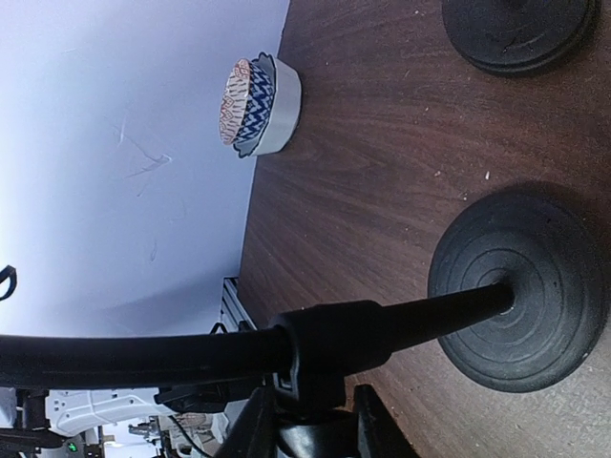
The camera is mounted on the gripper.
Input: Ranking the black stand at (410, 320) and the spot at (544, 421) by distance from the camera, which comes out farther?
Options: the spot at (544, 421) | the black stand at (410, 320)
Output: the spot at (544, 421)
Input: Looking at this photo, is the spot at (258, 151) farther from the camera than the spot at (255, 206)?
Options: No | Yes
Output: No
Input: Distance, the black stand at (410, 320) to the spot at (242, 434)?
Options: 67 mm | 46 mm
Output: 67 mm
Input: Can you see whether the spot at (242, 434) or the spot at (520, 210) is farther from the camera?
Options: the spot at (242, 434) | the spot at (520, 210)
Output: the spot at (520, 210)
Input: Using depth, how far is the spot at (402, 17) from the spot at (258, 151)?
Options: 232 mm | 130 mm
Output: 232 mm
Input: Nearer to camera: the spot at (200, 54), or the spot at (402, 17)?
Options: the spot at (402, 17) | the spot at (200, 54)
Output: the spot at (402, 17)
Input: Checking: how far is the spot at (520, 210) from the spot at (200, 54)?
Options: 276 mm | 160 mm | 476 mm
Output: 476 mm
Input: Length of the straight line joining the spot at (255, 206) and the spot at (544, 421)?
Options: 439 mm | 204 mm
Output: 439 mm
